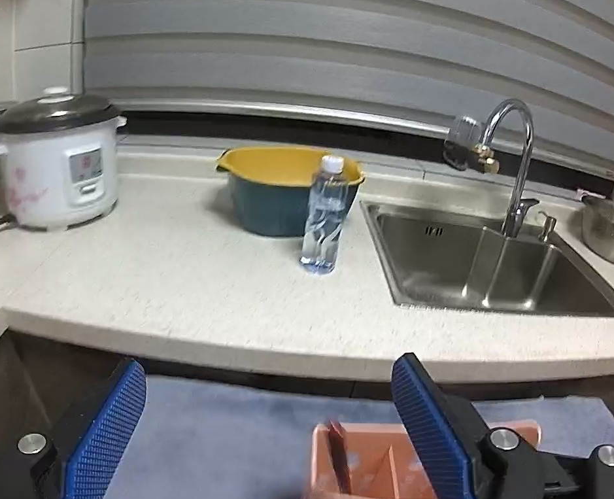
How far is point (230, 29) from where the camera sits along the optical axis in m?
0.834

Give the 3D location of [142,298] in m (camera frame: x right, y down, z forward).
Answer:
(-0.222, 0.067, 0.512)

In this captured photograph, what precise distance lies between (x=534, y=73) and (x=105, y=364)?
45.71 inches

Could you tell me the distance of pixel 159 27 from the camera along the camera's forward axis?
81.8 centimetres

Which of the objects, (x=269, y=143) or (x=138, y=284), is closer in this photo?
(x=138, y=284)

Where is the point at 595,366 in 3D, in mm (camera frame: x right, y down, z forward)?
(469, 183, 504)

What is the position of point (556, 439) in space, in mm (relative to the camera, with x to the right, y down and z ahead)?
(335, 244, 410)

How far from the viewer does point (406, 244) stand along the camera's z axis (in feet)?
3.105

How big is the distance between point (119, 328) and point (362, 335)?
0.308m

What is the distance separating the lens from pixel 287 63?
880 millimetres

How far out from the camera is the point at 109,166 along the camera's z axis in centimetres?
66.9

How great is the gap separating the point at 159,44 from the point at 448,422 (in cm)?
100.4

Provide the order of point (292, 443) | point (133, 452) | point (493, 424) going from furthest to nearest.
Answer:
point (493, 424) → point (292, 443) → point (133, 452)

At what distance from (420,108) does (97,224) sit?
0.788 meters

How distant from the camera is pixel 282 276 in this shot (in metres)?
0.606

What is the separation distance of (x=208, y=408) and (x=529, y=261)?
2.838 ft

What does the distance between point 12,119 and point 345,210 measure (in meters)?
0.612

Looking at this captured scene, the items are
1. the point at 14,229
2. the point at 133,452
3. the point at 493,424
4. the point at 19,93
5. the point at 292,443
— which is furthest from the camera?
the point at 19,93

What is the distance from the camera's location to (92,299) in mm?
490

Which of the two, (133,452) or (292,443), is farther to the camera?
(292,443)

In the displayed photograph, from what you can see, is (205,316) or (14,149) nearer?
(205,316)

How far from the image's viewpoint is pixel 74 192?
0.614m

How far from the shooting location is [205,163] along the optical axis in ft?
3.091
